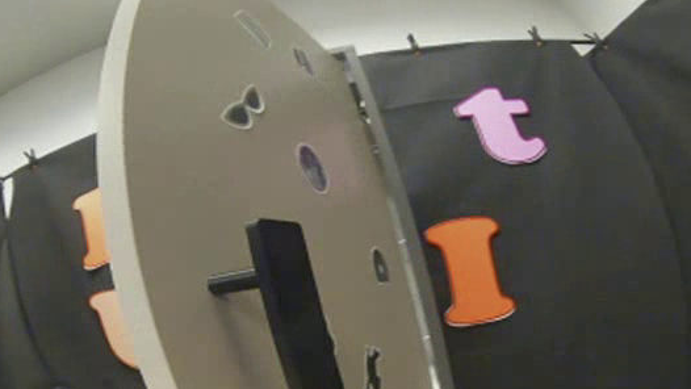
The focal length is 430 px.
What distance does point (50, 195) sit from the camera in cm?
114.2

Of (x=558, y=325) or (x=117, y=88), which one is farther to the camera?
(x=558, y=325)

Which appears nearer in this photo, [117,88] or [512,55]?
[117,88]

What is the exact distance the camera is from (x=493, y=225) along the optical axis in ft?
3.294

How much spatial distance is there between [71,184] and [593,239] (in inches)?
59.86

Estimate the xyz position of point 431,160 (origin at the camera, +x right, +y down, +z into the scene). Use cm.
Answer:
(22.5, -10.6, 109.8)

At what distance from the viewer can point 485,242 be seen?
99.3 cm

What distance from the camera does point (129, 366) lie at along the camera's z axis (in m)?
1.001

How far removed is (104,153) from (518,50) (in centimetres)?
132.9

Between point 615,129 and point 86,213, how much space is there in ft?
5.159

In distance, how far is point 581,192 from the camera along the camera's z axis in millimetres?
991

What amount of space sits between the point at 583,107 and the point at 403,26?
688 millimetres

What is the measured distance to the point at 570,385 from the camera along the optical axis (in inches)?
32.94

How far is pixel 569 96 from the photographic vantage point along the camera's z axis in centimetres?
109.1

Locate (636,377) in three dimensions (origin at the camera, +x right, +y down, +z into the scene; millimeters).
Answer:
(772, 484, 801)

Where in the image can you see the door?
(200, 242)

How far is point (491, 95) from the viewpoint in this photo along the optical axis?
44.93 inches
